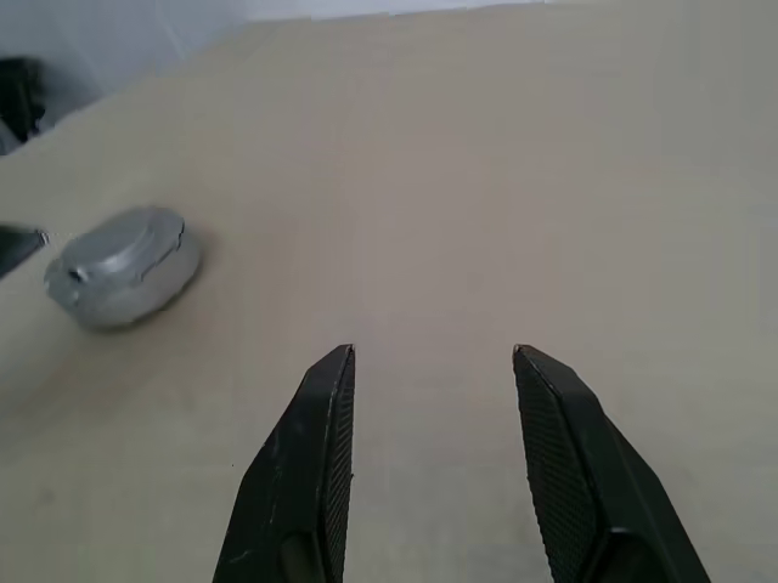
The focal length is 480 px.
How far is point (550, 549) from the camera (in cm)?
7.8
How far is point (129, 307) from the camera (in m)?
0.28
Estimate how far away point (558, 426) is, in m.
0.07
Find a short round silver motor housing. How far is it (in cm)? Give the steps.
Location: (120, 282)
Endpoints: (61, 306), (188, 232)
Size in pixels = sqrt((188 - 61)^2 + (306 - 232)^2) = 147 px
Actual size ≈ 8.3 cm
Depth = focal length * actual size / size in pixels = 480 * 8.3 / 147 = 27.1 cm
